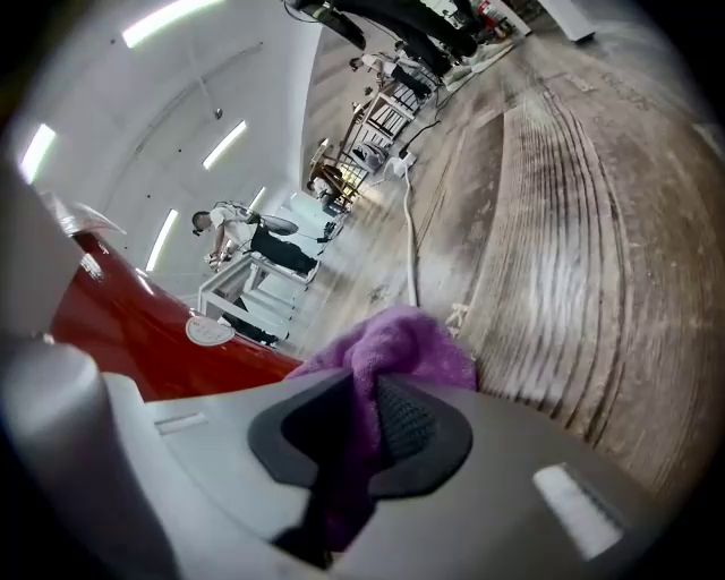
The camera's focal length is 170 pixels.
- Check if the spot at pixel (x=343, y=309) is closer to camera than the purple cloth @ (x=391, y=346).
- nope
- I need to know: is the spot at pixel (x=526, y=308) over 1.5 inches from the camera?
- yep
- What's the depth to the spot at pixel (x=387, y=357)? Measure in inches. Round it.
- approximately 4 inches
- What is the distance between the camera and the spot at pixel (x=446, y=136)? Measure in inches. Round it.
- approximately 13 inches
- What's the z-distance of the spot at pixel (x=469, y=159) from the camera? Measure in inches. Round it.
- approximately 8 inches
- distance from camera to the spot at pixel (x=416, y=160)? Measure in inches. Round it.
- approximately 19 inches
